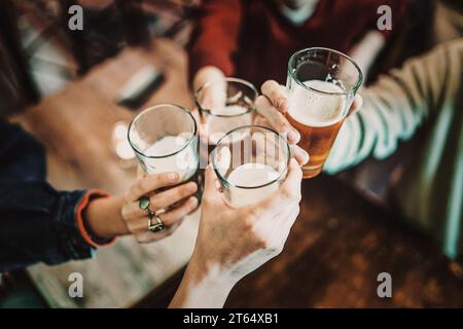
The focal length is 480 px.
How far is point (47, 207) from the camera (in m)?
0.612
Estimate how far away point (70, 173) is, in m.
0.734
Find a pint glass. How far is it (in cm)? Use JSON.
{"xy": [320, 100], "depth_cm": 49.3}
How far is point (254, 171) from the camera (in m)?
0.505
